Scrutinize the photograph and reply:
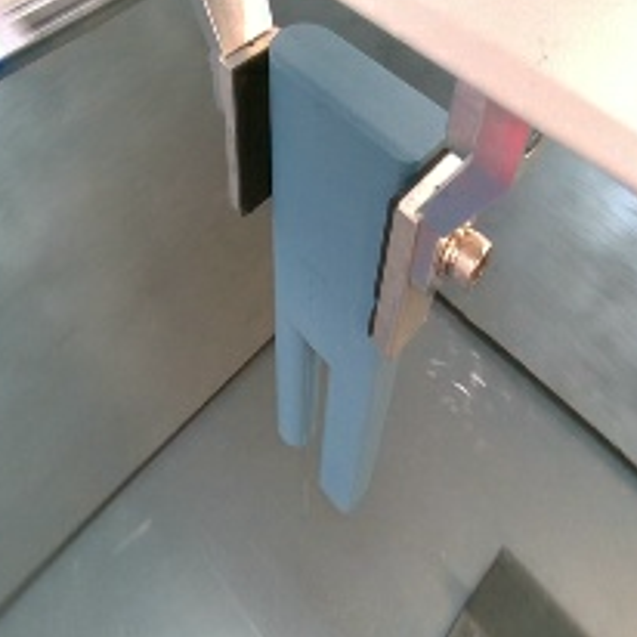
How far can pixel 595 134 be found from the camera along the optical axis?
71mm

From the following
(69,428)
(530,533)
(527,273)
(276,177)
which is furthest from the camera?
(527,273)

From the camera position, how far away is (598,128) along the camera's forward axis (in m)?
0.070

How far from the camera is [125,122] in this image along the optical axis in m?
0.332

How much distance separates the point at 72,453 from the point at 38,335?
6.3cm

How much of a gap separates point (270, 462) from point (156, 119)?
0.204m

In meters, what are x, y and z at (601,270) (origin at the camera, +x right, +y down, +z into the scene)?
(0.208, -0.026, 0.368)

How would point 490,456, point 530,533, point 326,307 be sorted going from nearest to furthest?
1. point 326,307
2. point 530,533
3. point 490,456

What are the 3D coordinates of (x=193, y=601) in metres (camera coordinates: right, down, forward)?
(-0.082, 0.140, 0.308)

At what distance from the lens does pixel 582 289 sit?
14.67 inches

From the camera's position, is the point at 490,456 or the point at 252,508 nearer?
the point at 252,508

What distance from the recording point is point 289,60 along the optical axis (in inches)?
5.27

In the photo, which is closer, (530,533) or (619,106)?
(619,106)

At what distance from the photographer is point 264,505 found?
1.116 ft

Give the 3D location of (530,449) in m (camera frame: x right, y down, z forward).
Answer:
(0.158, 0.074, 0.368)

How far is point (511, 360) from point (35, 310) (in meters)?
0.353

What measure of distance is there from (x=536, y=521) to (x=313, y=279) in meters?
0.257

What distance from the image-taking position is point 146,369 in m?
0.343

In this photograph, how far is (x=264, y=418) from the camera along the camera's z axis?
0.372 meters

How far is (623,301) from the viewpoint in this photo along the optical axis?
14.21 inches

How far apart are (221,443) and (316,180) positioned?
247 millimetres

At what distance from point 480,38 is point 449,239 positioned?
0.132 ft

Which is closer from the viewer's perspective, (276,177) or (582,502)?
(276,177)
